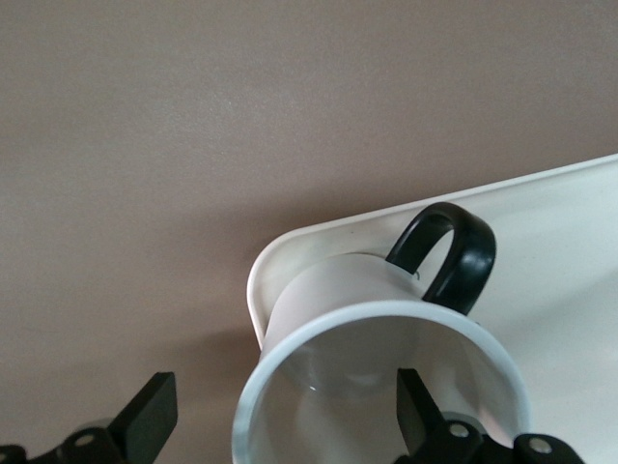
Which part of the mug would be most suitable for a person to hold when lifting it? The black handle
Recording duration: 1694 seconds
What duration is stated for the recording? The stated duration of the recording is 1694 seconds.
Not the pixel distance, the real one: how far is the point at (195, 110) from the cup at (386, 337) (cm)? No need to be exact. 15 cm
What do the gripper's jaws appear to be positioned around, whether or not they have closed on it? The rim of the mug
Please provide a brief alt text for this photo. A white mug with a black handle rests on a white tray near the jaws of a gripper.
